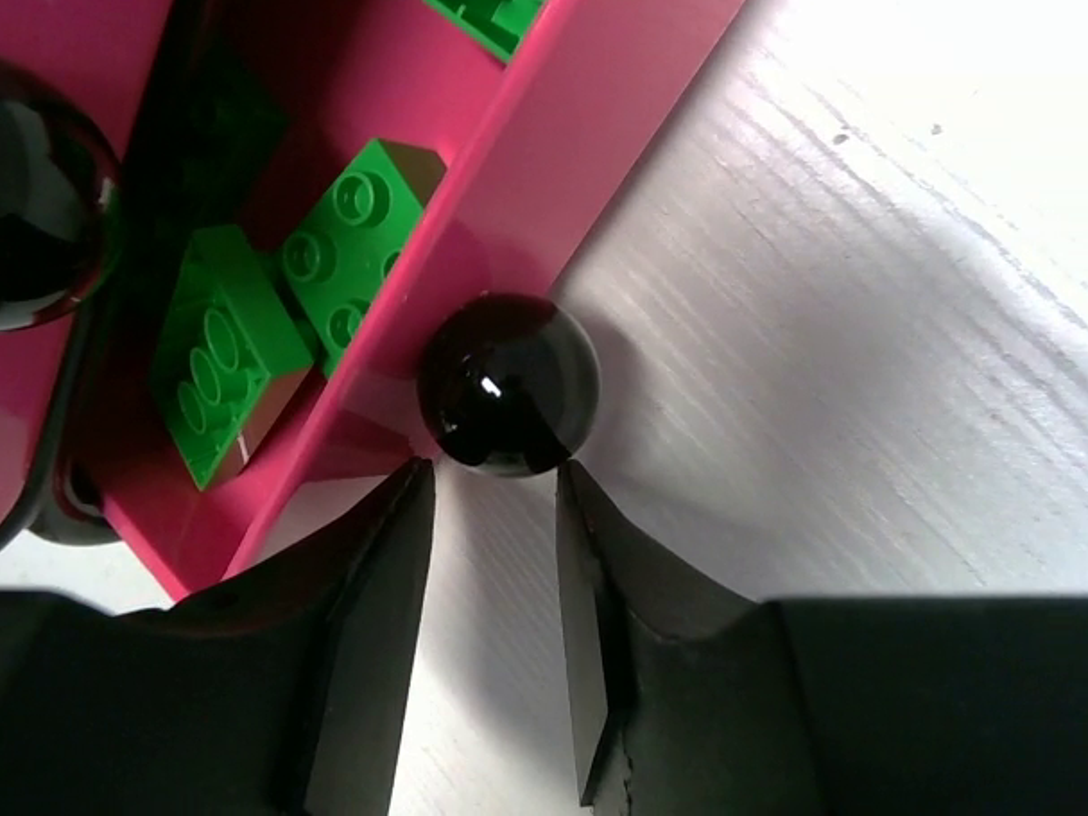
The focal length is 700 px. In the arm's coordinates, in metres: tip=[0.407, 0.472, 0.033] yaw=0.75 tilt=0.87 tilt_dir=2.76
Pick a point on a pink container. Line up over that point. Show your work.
Pink container: pixel (542, 135)
Spot straight below the gripper: (515, 465)
Offset right in the image ≈ 0.026 m
Offset up in the image ≈ 0.060 m
Image right, in the arm's axes = (cos(yaw), sin(yaw)) = (cos(0.75), sin(0.75)) = (0.732, 0.682)
Image up, in the arm's axes = (-sin(yaw), cos(yaw)) = (-0.682, 0.732)
Move = offset right × image right + offset up × image up = 0.026 × (0.732, 0.682) + 0.060 × (-0.682, 0.732) = (-0.022, 0.062) m
Target = tip + move = (0.407, 0.472) + (-0.022, 0.062) = (0.385, 0.534) m
Distance to move = √((-0.022)² + 0.062²) = 0.066 m
Lined up already (within 0.02 m)? 0.066 ≥ 0.02, so no
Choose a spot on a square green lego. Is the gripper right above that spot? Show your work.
Square green lego: pixel (233, 357)
Spot straight below the gripper: (515, 465)
Offset right in the image ≈ -0.043 m
Offset up in the image ≈ 0.025 m
Image right, in the arm's axes = (cos(yaw), sin(yaw)) = (cos(0.75), sin(0.75)) = (0.732, 0.682)
Image up, in the arm's axes = (-sin(yaw), cos(yaw)) = (-0.682, 0.732)
Move = offset right × image right + offset up × image up = -0.043 × (0.732, 0.682) + 0.025 × (-0.682, 0.732) = (-0.049, -0.011) m
Target = tip + move = (0.407, 0.472) + (-0.049, -0.011) = (0.358, 0.461) m
Distance to move = √((-0.049)² + (-0.011)²) = 0.050 m
Lined up (within 0.02 m)? 0.050 ≥ 0.02, so no
